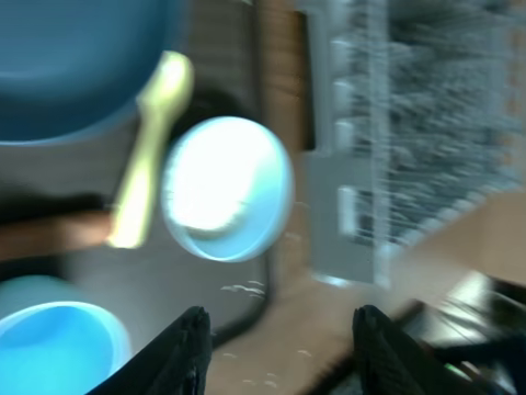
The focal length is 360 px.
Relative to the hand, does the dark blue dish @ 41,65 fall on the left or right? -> left
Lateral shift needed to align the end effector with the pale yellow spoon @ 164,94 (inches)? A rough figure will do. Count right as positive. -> -4
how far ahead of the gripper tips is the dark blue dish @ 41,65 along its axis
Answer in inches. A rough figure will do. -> 7
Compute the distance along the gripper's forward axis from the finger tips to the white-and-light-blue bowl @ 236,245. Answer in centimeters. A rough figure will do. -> 20
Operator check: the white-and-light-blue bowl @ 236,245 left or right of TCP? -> left
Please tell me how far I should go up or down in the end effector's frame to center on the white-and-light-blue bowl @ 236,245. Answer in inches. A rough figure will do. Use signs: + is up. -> -4
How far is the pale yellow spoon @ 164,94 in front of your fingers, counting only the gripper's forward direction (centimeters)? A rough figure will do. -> 22
